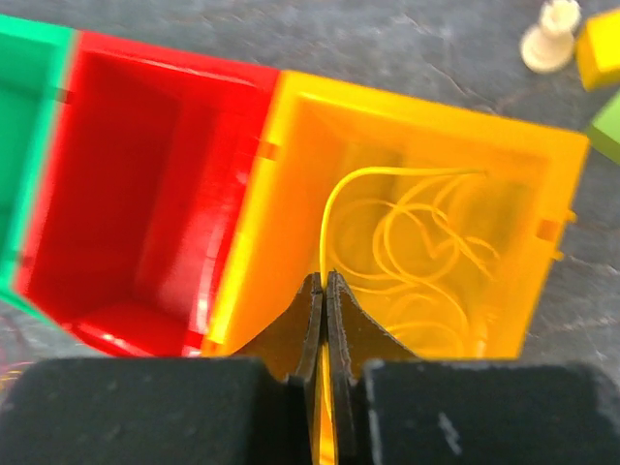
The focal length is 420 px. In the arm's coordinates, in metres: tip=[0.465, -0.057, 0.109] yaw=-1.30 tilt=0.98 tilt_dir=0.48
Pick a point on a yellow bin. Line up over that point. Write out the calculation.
Yellow bin: at (444, 181)
Spot straight below the gripper: (372, 274)
Offset right in the picture ≈ 0.040 m
Offset up in the picture ≈ 0.049 m
Picture right, in the arm's axes = (cos(yaw), sin(yaw)) = (cos(-1.30), sin(-1.30)) = (0.267, -0.964)
Picture up, in the arm's axes = (-sin(yaw), cos(yaw)) = (0.964, 0.267)
Move = offset right * picture right + offset up * picture up = 0.040 * (0.267, -0.964) + 0.049 * (0.964, 0.267) = (0.058, -0.025) m
Goal = tip + move = (0.465, -0.057) + (0.058, -0.025) = (0.523, -0.082) m
Distance to move = sqrt(0.058^2 + (-0.025)^2) = 0.063 m
Lined up before moving (within 0.02 m)? 0.063 >= 0.02, so no
